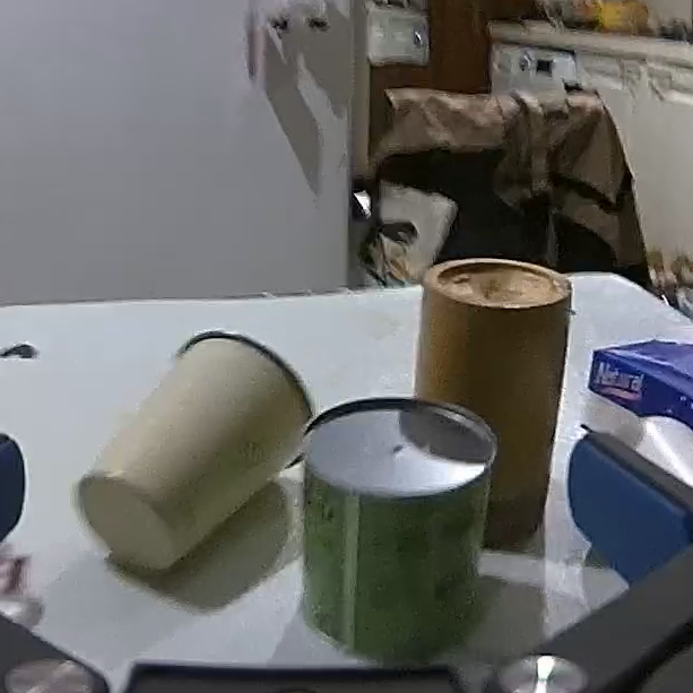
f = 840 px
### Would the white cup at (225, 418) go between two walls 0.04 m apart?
no

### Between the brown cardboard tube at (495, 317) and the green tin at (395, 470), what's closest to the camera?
Depth-wise, of the brown cardboard tube at (495, 317) and the green tin at (395, 470), the nearer is the green tin.

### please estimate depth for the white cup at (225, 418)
The white cup at (225, 418) sits 0.36 m from the camera.

